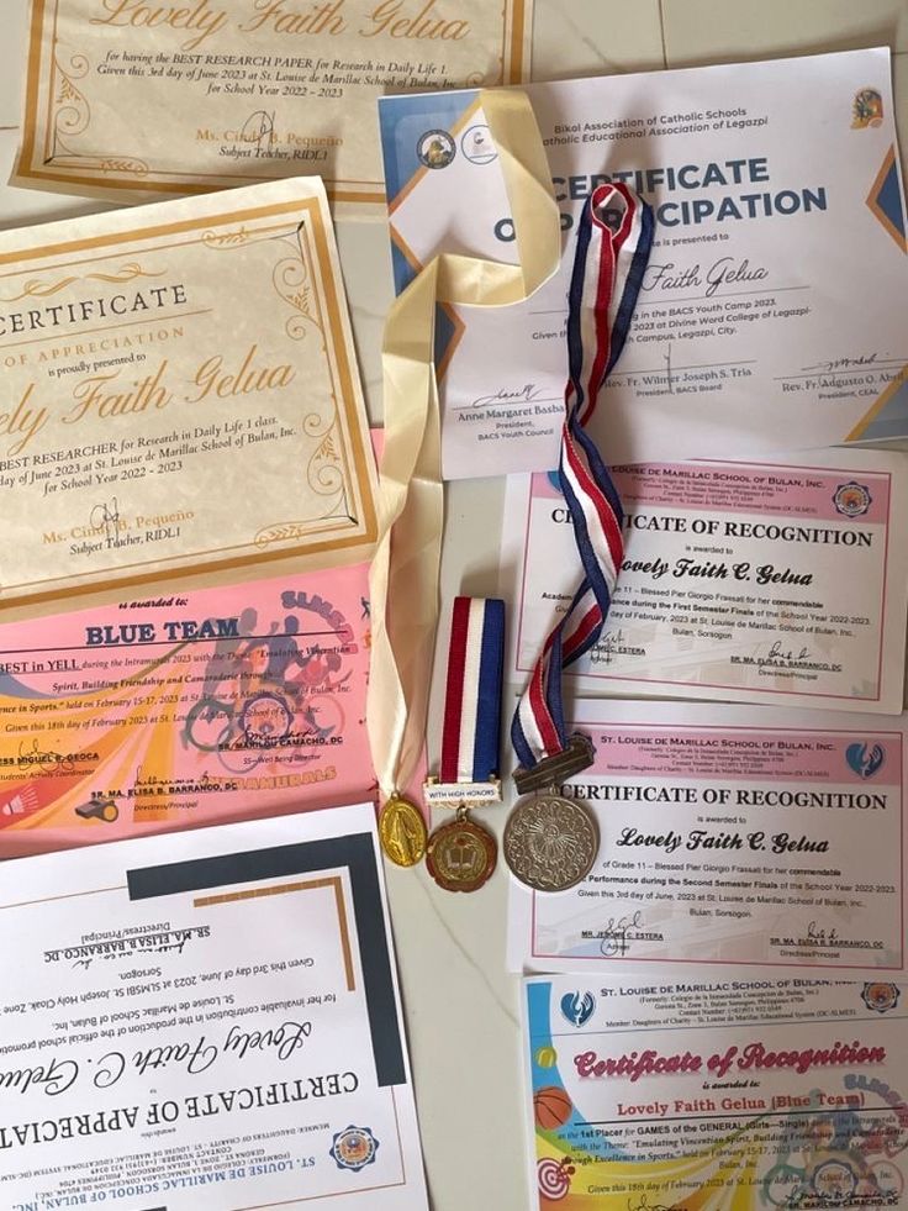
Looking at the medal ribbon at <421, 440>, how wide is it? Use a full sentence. In reality, the medal ribbon at <421, 440> is 28 millimetres wide.
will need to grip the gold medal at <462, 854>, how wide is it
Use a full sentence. The gold medal at <462, 854> has a width of 38 millimetres.
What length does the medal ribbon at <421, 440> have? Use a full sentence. Lengthwise, the medal ribbon at <421, 440> comes in at around 393 millimetres.
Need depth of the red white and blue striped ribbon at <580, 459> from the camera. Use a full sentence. In this image, the depth of the red white and blue striped ribbon at <580, 459> is roughly 969 millimetres.
